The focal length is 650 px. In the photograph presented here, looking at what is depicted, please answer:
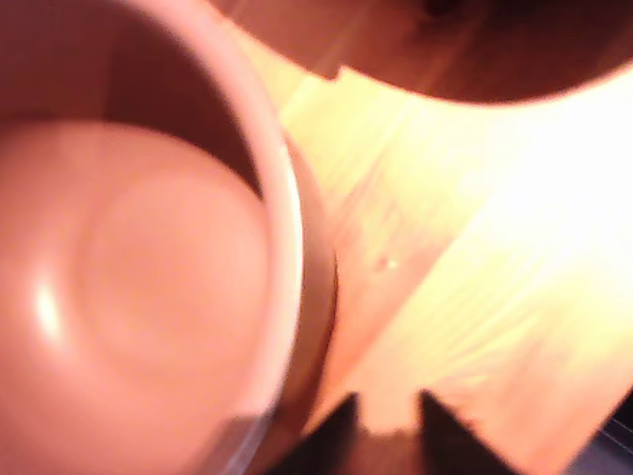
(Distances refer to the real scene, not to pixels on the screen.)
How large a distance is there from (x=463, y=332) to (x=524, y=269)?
34mm

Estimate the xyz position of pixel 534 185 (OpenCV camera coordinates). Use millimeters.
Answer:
(84, -20, 246)

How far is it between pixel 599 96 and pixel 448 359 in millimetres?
116

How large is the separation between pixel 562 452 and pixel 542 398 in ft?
0.069

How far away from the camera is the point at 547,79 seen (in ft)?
0.817

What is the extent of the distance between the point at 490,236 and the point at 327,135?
7.8 centimetres

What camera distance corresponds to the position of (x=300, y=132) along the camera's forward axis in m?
0.270

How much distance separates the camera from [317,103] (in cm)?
27.0

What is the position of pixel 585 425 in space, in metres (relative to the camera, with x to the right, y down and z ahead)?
(0.099, 0.070, 0.233)

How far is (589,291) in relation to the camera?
237 mm

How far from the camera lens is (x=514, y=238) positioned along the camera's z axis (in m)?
0.245

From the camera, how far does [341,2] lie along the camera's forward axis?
272mm

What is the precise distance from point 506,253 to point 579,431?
0.071m

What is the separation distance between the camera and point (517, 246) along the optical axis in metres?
0.245

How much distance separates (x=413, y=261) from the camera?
0.254m

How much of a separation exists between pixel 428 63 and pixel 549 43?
47mm

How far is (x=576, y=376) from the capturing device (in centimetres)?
23.5

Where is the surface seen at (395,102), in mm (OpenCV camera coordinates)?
(32, -55, 262)
